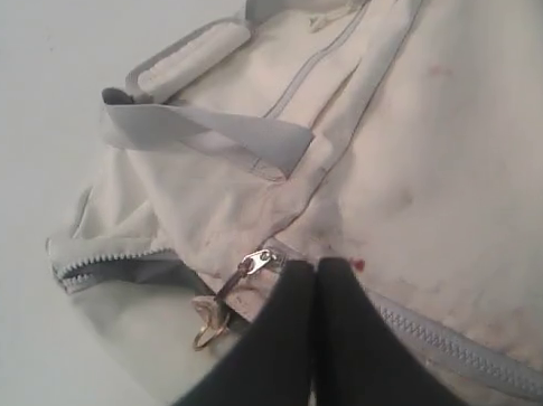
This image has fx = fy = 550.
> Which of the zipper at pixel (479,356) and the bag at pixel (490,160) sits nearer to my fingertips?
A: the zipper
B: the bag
A
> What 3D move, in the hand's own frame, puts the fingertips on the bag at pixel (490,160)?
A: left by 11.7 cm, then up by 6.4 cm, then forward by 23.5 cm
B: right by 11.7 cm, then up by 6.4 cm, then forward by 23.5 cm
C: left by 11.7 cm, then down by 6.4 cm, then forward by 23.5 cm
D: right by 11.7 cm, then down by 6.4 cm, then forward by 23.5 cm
D
